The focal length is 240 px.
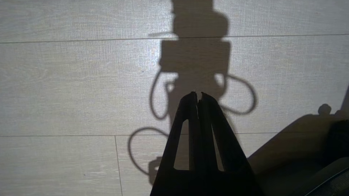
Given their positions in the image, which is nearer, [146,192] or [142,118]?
[142,118]

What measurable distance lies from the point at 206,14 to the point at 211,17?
0.012m

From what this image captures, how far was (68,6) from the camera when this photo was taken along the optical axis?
17.38 inches

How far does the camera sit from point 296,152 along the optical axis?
0.500 metres

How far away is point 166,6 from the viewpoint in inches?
17.19

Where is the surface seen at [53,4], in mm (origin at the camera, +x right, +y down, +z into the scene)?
(-221, -171, 441)

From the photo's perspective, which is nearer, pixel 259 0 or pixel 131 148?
pixel 259 0

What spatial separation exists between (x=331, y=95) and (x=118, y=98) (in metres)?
0.428

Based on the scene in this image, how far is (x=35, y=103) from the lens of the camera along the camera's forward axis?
0.493m

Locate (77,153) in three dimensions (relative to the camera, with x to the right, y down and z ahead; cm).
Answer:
(-21.6, 12.3, 52.1)

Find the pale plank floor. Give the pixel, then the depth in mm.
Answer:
(35, 86), 484 mm

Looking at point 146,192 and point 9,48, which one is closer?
point 9,48

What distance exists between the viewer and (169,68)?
46.4 centimetres

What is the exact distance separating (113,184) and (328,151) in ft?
1.550

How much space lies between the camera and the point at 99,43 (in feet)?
1.497

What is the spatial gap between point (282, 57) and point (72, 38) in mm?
401

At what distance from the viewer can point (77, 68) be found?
470 millimetres

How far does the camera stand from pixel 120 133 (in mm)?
503
